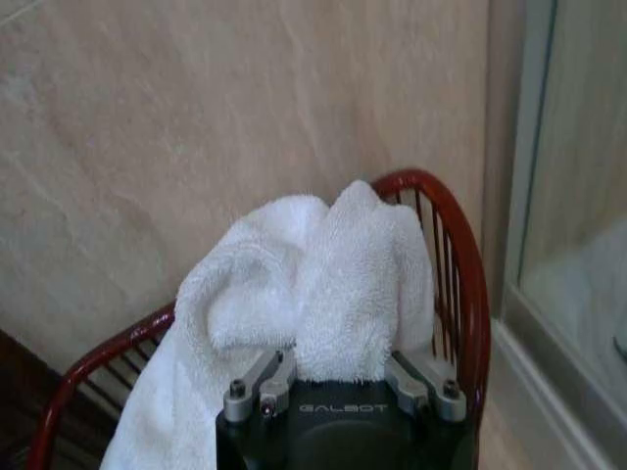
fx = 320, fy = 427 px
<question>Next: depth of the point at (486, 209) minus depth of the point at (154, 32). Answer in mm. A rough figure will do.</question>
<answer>Approximately 175mm</answer>
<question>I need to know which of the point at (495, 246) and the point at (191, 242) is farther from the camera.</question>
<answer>The point at (495, 246)</answer>
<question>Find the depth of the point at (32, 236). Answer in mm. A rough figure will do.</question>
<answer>Approximately 273mm</answer>
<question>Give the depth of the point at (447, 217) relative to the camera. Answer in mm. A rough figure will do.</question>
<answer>Approximately 283mm</answer>
